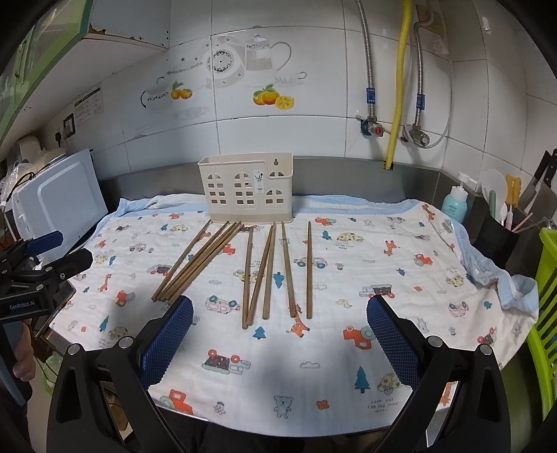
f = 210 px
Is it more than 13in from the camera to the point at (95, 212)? yep
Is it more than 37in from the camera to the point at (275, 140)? nope
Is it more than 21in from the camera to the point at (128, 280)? nope
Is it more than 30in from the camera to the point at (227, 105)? nope
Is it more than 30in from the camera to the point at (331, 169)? nope
